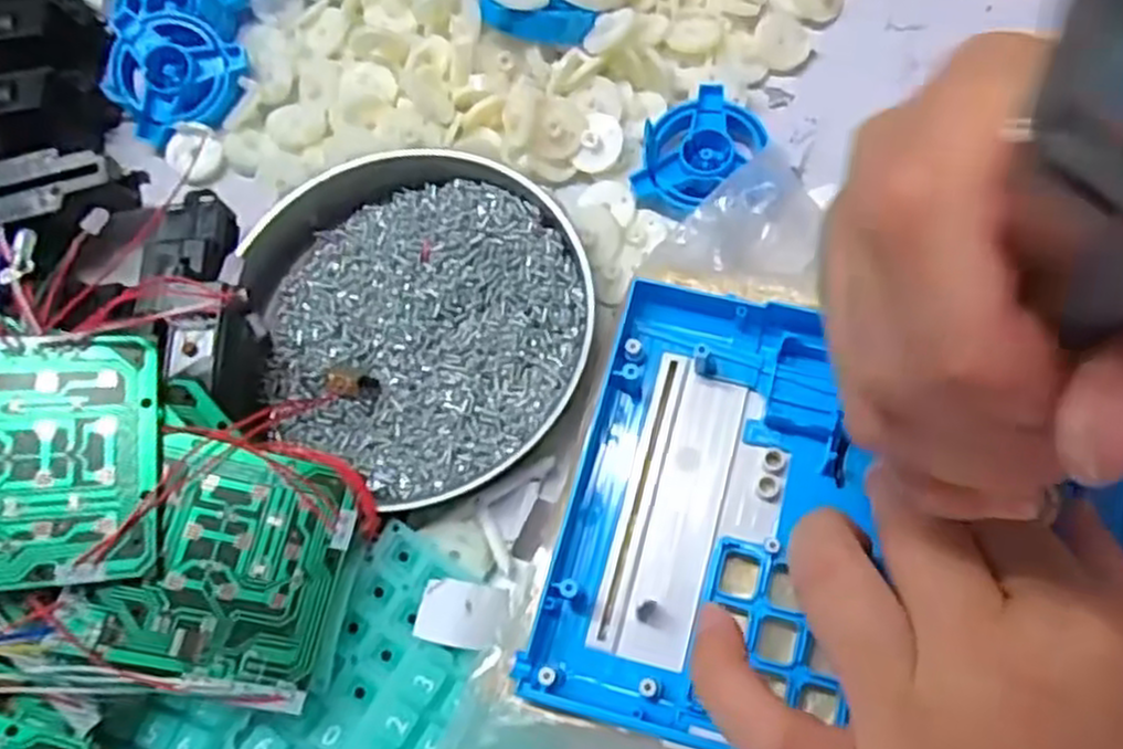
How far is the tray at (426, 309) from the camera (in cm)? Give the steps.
Edge pixels: (214, 335), (595, 335)
True size ≈ 14.2 cm
Size in pixels = 595 - 214 = 381 px
Focal length ≈ 840 px
Distance from the camera = focal length · true size / size in pixels = 840 · 14.2 / 381 = 31.3 cm
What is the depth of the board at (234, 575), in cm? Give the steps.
Edge pixels: (61, 593), (322, 679)
True size ≈ 8.3 cm
Size in pixels = √((322 - 61)² + (679 - 593)²) = 275 px
Distance from the camera = focal length · true size / size in pixels = 840 · 8.3 / 275 = 25.4 cm
